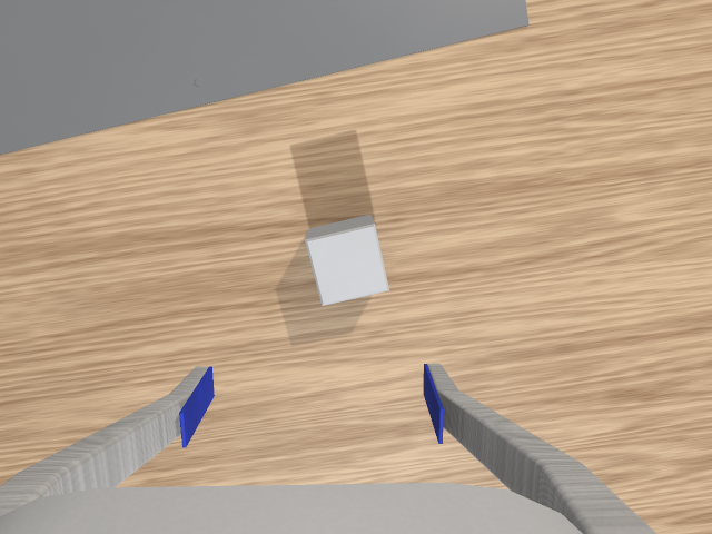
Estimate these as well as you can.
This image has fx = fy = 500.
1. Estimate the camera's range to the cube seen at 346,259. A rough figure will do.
10 inches
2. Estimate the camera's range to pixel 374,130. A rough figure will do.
11 inches
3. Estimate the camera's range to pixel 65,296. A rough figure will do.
12 inches
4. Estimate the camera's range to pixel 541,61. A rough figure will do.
11 inches
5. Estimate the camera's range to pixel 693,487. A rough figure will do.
14 inches
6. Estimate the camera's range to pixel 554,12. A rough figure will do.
11 inches
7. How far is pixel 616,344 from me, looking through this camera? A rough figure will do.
12 inches
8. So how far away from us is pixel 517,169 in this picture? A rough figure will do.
11 inches
